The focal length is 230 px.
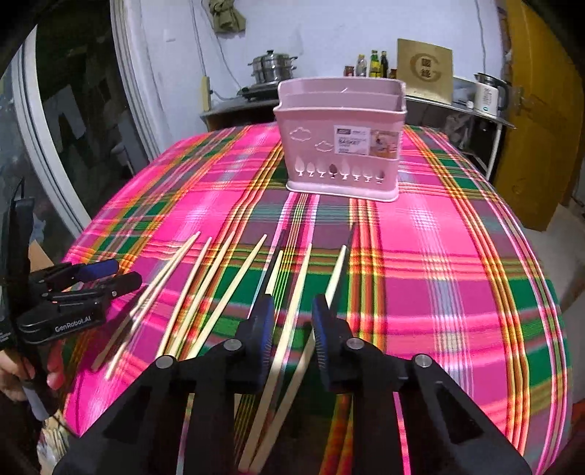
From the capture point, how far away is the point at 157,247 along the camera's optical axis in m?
0.245

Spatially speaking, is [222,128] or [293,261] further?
[222,128]

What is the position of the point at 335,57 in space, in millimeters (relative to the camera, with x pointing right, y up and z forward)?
(293, 1235, 1073)

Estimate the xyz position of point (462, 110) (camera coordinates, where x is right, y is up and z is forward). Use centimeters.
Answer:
(84.8, 67.0, 71.4)

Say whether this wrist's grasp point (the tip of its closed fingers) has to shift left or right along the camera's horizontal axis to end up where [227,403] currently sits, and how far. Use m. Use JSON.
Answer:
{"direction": "left", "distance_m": 0.020}

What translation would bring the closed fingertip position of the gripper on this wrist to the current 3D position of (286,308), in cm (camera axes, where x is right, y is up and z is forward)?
(-0.5, -1.3, 4.2)

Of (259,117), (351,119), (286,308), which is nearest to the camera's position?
(286,308)

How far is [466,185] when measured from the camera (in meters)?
0.257

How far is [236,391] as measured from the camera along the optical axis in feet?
0.211

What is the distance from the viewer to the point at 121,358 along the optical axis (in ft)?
0.473

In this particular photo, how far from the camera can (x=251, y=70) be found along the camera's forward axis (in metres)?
1.254

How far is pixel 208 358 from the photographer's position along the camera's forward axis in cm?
7.0

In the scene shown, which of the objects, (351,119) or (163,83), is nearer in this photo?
(351,119)

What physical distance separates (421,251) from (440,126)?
1.452 metres

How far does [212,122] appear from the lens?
4.008ft

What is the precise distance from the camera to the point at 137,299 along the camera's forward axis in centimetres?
19.2

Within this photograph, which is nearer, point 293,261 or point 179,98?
point 293,261

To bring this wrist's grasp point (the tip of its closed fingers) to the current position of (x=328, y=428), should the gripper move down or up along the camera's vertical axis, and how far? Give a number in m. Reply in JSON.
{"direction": "down", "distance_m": 0.077}

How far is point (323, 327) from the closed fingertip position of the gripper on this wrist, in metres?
0.038

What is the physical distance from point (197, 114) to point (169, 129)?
0.228 meters

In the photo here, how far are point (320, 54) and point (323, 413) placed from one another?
1692 millimetres

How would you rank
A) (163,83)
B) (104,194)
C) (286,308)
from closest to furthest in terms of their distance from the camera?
(286,308) < (163,83) < (104,194)

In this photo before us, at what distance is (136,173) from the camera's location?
1.627 metres

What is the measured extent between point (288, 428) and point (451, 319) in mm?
144

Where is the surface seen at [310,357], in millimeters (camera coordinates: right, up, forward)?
(13, -77, 140)

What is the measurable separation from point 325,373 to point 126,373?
0.600 feet

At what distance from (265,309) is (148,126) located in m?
1.308
